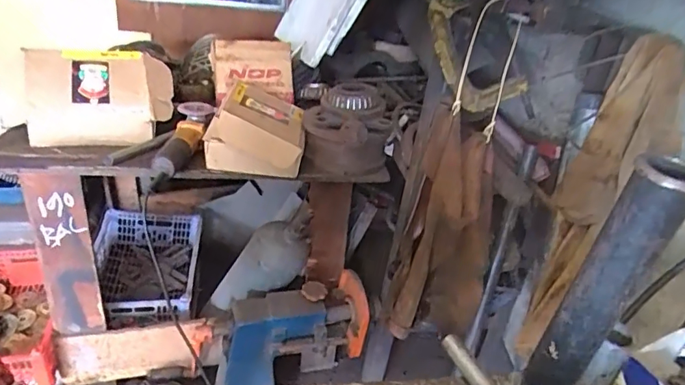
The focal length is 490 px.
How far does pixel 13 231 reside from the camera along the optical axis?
1.530 meters

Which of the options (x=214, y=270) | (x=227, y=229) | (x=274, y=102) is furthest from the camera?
(x=214, y=270)

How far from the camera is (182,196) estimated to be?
2.013 meters

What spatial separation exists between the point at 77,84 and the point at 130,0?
0.873 m

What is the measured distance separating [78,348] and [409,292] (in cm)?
89.6

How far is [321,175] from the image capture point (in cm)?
119.5

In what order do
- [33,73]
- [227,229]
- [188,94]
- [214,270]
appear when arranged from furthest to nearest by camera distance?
[214,270] → [227,229] → [188,94] → [33,73]

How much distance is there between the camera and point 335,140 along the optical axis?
1.176 metres

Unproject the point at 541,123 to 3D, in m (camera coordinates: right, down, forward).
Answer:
(0.545, -0.189, 1.348)

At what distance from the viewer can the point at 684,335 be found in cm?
58.7

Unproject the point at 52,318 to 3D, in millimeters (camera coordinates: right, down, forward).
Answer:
(-742, 322, 1262)

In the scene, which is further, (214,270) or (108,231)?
(214,270)

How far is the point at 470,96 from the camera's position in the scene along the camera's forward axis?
1.060 meters

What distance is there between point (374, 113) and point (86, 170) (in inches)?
26.03

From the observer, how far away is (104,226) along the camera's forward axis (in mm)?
1699

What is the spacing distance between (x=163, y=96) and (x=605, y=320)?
1.063m

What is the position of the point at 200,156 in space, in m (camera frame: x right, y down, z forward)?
(-0.320, -0.081, 1.112)

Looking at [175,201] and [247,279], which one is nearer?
[247,279]

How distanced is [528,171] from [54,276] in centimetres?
118.4

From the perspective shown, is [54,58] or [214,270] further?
[214,270]

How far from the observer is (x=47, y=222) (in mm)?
1117

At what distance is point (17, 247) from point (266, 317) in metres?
0.874

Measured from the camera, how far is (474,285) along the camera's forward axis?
115.2cm
